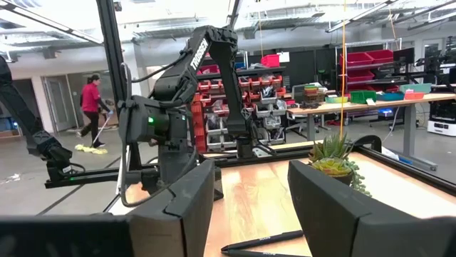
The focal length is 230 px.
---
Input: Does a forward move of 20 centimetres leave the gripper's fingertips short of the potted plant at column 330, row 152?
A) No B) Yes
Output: B) Yes
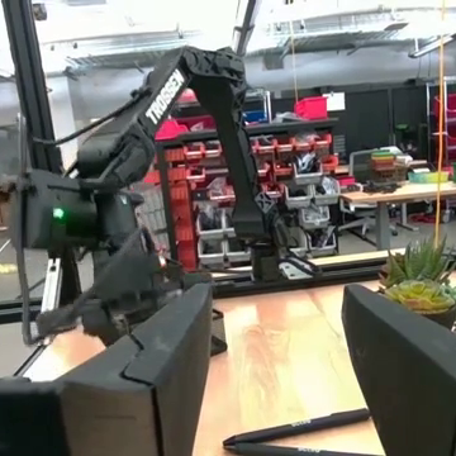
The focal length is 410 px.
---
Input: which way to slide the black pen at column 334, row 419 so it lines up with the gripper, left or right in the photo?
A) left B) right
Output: A) left
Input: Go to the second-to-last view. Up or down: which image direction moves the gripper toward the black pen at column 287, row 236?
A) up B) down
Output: B) down
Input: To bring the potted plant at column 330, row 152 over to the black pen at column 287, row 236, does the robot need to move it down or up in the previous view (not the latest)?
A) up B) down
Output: B) down
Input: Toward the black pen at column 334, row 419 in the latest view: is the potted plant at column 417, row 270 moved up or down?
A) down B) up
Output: A) down
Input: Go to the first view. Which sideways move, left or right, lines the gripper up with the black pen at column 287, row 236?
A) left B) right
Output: B) right
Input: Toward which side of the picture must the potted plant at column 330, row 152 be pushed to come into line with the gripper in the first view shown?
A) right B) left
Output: B) left
